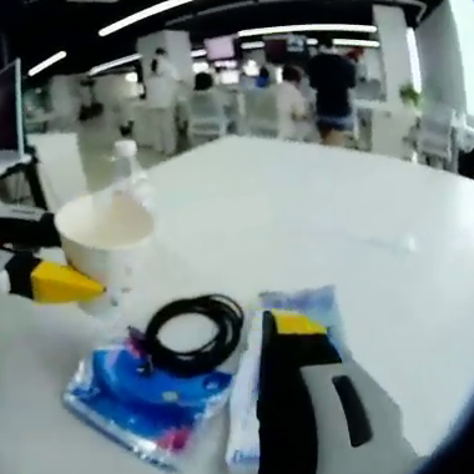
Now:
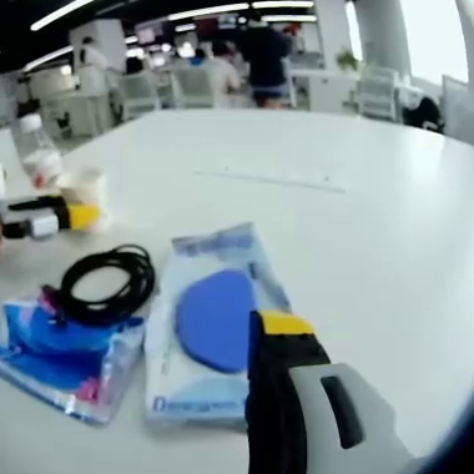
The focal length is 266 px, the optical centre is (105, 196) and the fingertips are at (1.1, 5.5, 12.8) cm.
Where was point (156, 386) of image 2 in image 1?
[237, 440]
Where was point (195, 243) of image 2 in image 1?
[281, 300]
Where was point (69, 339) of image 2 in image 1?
[155, 390]
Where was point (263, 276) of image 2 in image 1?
[338, 340]
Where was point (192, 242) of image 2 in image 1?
[279, 299]
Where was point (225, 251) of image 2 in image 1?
[307, 311]
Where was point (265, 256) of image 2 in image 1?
[341, 319]
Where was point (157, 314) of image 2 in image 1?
[243, 372]
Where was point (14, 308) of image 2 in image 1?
[102, 353]
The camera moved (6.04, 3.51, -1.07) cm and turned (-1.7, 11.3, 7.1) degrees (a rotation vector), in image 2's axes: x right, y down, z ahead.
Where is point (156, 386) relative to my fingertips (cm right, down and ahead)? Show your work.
Match in image 1: (237, 440)
Lens distortion: too large to triangulate
Depth ≈ 15.0 cm
Right of the camera ≈ 3.6 cm
Down from the camera ≈ 13.5 cm
From the fingertips = (right, down, depth) - fingertips = (3.6, 13.5, 15.0) - (1.1, 5.5, 12.8) = (2.5, 8.0, 2.2) cm
Would closing now pinch that exact spot? no
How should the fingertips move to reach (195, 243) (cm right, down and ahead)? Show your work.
Match in image 1: (281, 300)
Lens distortion: too large to triangulate
Depth ≈ 28.6 cm
Right of the camera ≈ 10.1 cm
Down from the camera ≈ 5.4 cm
From the fingertips = (right, down, depth) - fingertips = (10.1, 5.4, 28.6) - (1.1, 5.5, 12.8) = (9.0, -0.1, 15.8) cm
Would closing now pinch that exact spot? no
